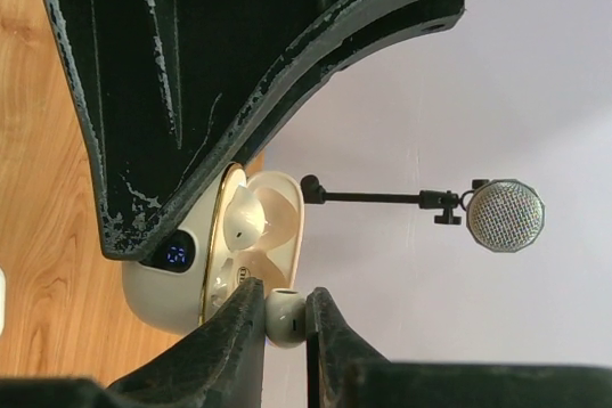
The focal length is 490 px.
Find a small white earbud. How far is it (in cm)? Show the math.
Pixel: (284, 300)
Opposite edges: (284, 288), (286, 347)
Size in the image = sqrt((286 - 284)**2 + (347 - 288)**2) = 59 px
True size ~ 1.7 cm
Depth = focal length * true size / size in the image = 490 * 1.7 / 59 = 14.1 cm
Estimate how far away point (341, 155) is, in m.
0.726
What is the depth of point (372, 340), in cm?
66.0
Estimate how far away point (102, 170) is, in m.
0.127
